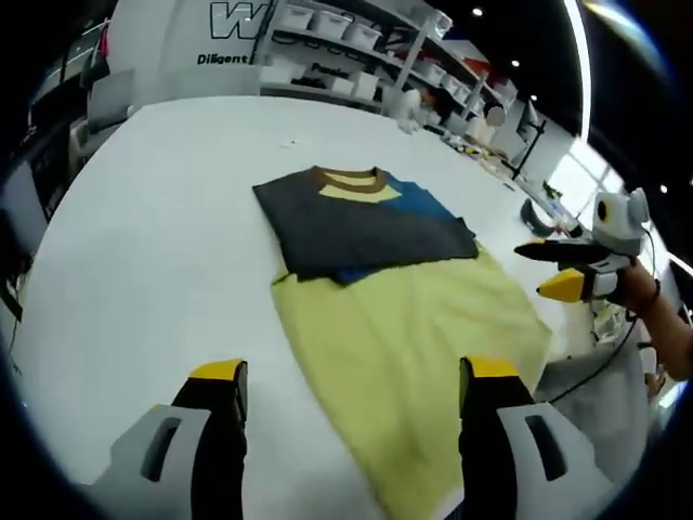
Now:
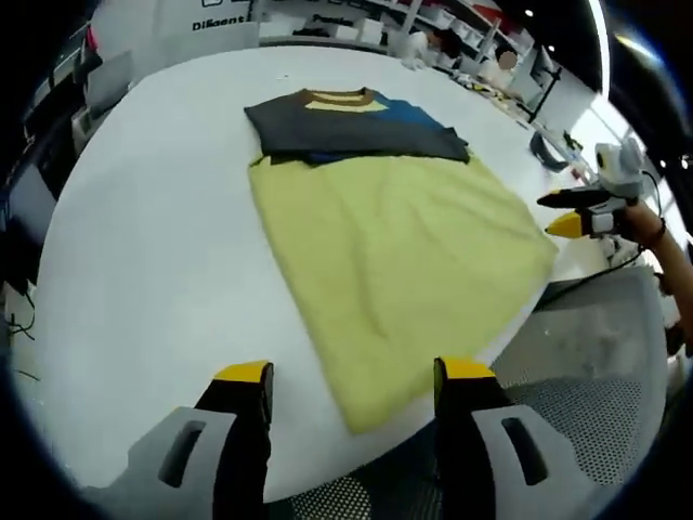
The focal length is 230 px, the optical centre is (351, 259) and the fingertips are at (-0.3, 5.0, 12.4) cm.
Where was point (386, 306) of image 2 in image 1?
[423, 429]
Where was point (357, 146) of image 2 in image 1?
[381, 257]
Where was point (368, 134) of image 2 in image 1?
[388, 237]
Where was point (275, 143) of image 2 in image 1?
[298, 253]
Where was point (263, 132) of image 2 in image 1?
[281, 232]
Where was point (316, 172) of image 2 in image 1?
[346, 294]
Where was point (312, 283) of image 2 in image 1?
[358, 426]
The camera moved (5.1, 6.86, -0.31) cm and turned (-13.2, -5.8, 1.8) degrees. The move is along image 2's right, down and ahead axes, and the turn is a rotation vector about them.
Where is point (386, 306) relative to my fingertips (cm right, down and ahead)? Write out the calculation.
Match in image 1: (423, 429)
Lens distortion: too large to triangulate
Estimated depth ~ 15.9 cm
Right of the camera = (x - centre x) * depth / focal length = (386 - 351) * 15.9 / 230 = 2.4 cm
Down from the camera = (y - centre y) * depth / focal length = (306 - 259) * 15.9 / 230 = 3.2 cm
Offset = (right, down, depth) - fingertips = (2.4, 3.2, 15.9) - (-0.3, 5.0, 12.4) = (2.7, -1.8, 3.5) cm
If I closed now, would that point be between the fingertips? no
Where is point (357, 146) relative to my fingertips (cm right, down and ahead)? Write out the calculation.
Match in image 1: (381, 257)
Lens distortion: too large to triangulate
Estimated depth ~ 24.0 cm
Right of the camera ~ 0.7 cm
Down from the camera ~ -12.9 cm
Offset = (right, down, depth) - fingertips = (0.7, -12.9, 24.0) - (-0.3, 5.0, 12.4) = (1.0, -17.9, 11.6) cm
If I closed now, would that point be between the fingertips? no
